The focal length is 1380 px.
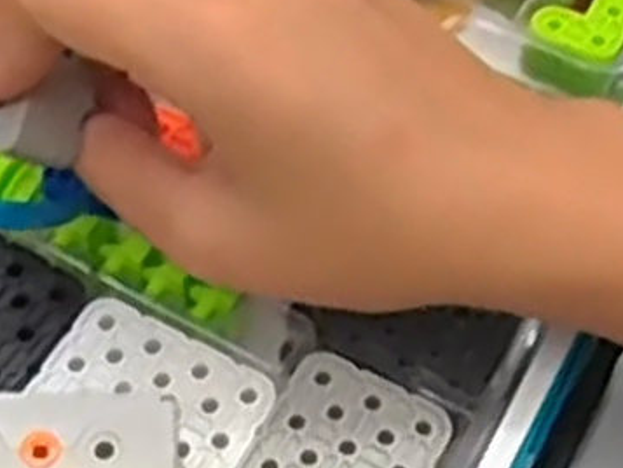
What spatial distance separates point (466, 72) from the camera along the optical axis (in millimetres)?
295

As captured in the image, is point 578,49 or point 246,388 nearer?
point 246,388

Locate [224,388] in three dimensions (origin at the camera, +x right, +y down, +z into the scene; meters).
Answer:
(-0.020, 0.035, 0.314)

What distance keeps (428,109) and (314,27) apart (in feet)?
0.095

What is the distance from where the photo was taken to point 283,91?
265 millimetres

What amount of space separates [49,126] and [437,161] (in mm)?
90

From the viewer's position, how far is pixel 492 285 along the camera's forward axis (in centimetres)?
28.9

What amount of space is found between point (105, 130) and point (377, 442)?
0.092 metres

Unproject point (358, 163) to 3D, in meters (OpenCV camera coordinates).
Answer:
(0.009, -0.014, 0.272)

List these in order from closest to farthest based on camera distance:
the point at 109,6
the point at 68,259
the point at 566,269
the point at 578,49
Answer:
the point at 109,6, the point at 566,269, the point at 68,259, the point at 578,49

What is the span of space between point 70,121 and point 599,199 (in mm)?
117

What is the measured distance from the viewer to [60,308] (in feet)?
1.058

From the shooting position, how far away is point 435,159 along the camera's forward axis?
0.275 metres

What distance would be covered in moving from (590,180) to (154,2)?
0.315 feet

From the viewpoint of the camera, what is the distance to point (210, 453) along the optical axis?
0.306 meters

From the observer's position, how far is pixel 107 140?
0.306 m

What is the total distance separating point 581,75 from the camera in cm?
37.9

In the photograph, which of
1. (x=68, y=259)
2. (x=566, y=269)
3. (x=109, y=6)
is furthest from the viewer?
(x=68, y=259)

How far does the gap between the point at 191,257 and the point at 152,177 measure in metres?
0.019

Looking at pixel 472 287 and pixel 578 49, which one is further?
pixel 578 49

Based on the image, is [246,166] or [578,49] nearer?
[246,166]

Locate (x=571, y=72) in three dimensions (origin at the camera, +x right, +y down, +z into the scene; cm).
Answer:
(7.1, -4.4, 38.0)

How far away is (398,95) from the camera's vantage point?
27.5cm
